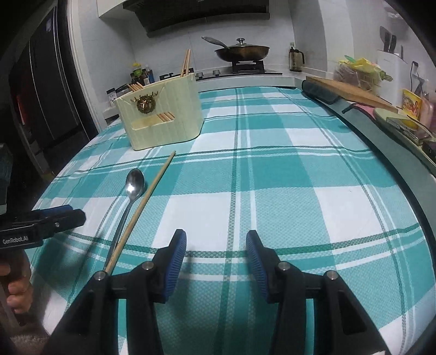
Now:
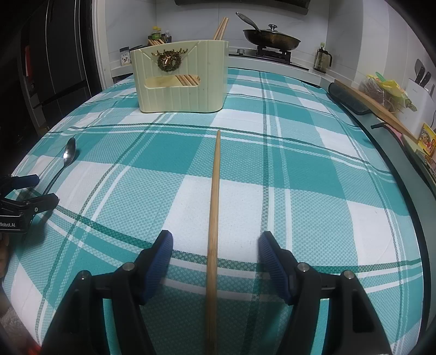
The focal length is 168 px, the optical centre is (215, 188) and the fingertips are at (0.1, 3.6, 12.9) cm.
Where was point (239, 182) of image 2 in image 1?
[212, 193]
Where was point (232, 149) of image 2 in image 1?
[206, 168]
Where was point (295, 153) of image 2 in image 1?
[262, 159]
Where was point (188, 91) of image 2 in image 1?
[167, 126]
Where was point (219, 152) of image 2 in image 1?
[196, 172]
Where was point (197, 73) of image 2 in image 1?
[170, 110]
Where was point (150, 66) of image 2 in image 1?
[132, 111]
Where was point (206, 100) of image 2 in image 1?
[184, 130]
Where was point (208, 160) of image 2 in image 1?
[187, 180]
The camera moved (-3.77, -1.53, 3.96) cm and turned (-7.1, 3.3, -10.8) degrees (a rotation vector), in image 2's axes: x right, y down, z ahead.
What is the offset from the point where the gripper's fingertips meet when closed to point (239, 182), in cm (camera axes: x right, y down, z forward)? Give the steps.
Same point in image 1: (212, 193)
Lens distortion: small
Without the rotation = (212, 193) rotated by (7.1, -3.3, 10.8) degrees = (203, 171)
Disparity in x = 203 − 239 = -36 px
Pixels from centre = 203 − 215 = -12 px
Depth = (focal length × move right − pixels from centre × move ahead) ÷ disparity = (168 × (-3.77) − (-12) × 3.96) ÷ (-36) = (-633.36 − (-47.52)) ÷ (-36) = -585.84 ÷ (-36) = 16.3 cm
Right of the camera = (x − centre x) × depth ÷ focal length = (239 − 215) × 16.3 ÷ 168 = 2.3 cm
Down from the camera = (y − centre y) × depth ÷ focal length = (182 − 188) × 16.3 ÷ 168 = -0.6 cm
Offset = (right, down, depth) − fingertips = (2.3, -0.6, 16.3) − (0.1, 3.6, 12.9) = (2.2, -4.2, 3.4) cm
Between the fingers? no
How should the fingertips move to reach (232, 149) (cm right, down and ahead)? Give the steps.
Same point in image 1: (206, 168)
Lens distortion: small
Without the rotation = (206, 168) rotated by (7.1, -3.3, 10.8) degrees = (202, 144)
Disparity in x = 202 − 232 = -30 px
Pixels from centre = 202 − 215 = -13 px
Depth = (focal length × move right − pixels from centre × move ahead) ÷ disparity = (168 × (-3.77) − (-13) × 3.96) ÷ (-30) = (-633.36 − (-51.48)) ÷ (-30) = -581.88 ÷ (-30) = 19.4 cm
Right of the camera = (x − centre x) × depth ÷ focal length = (232 − 215) × 19.4 ÷ 168 = 2.0 cm
Down from the camera = (y − centre y) × depth ÷ focal length = (149 − 188) × 19.4 ÷ 168 = -4.5 cm
Offset = (right, down, depth) − fingertips = (2.0, -4.5, 19.4) − (0.1, 3.6, 12.9) = (1.9, -8.1, 6.5) cm
Between the fingers? no
